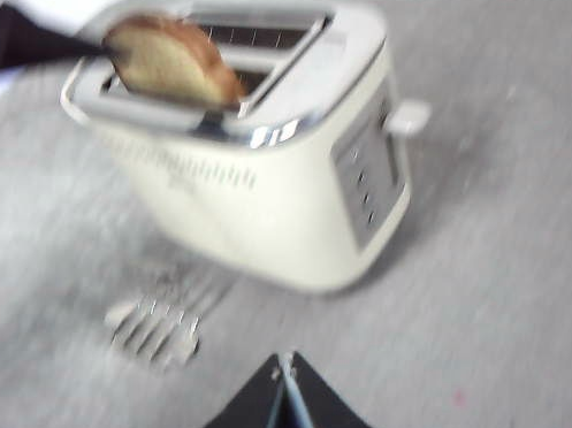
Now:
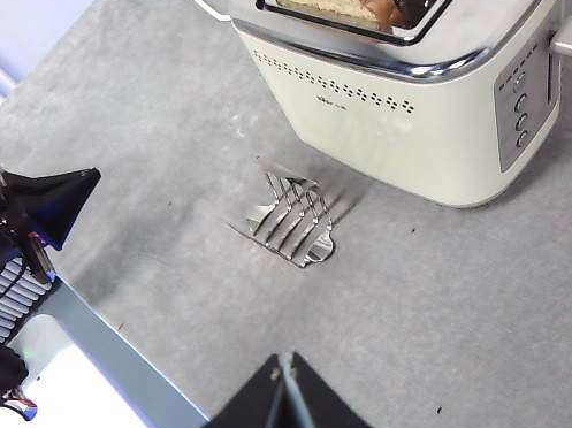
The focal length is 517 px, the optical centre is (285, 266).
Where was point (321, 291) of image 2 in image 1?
[182, 395]
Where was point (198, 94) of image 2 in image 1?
[67, 199]
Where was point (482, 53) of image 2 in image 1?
[313, 118]
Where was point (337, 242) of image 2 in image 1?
[202, 338]
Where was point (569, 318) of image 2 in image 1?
[440, 401]
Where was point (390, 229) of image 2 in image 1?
[257, 321]
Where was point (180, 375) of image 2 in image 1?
out of view
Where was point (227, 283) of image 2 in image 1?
[75, 395]
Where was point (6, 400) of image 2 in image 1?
out of view
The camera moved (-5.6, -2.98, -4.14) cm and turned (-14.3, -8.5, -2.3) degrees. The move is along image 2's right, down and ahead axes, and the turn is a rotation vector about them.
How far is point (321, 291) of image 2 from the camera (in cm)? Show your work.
Match in image 1: (182, 395)
Lens distortion: small
With the camera's turn undone = (182, 395) rotated by (14.3, 8.5, 2.3) degrees = (260, 260)
Shift in x = 260 - 321 = -61 px
Pixels from centre = 260 - 285 = -25 px
Depth = (focal length × move right - pixels from centre × move ahead) / shift = (517 × (-5.6) - (-25) × (-4.14)) / (-61) = (-2895.2 - 103.5) / (-61) = -2998.7 / (-61) = 49.2 cm
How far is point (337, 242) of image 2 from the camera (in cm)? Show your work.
Match in image 1: (202, 338)
Lens distortion: small
With the camera's turn undone = (202, 338) rotated by (14.3, 8.5, 2.3) degrees = (280, 206)
Shift in x = 280 - 337 = -57 px
Pixels from centre = 280 - 285 = -5 px
Depth = (focal length × move right - pixels from centre × move ahead) / shift = (517 × (-5.6) - (-5) × (-4.14)) / (-57) = (-2895.2 - 20.7) / (-57) = -2915.9 / (-57) = 51.2 cm
